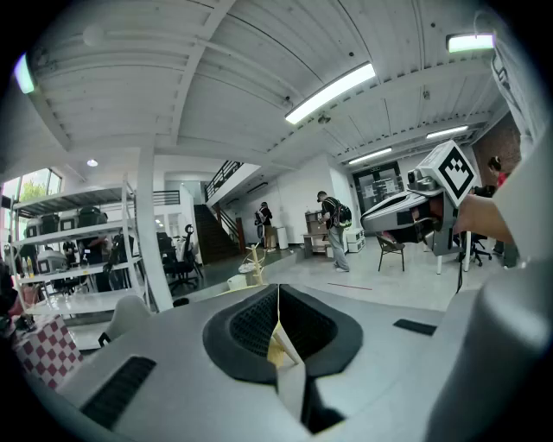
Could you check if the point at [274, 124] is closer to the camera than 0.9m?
nope
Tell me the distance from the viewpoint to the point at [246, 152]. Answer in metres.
Looks like 2.530m.
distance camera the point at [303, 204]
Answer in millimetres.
Somewhere near 3782mm.
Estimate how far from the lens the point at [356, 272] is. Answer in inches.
Approximately 83.8in.
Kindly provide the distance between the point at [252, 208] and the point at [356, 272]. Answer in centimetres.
It comes to 439.4cm.
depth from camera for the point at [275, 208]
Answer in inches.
Approximately 179.7in.
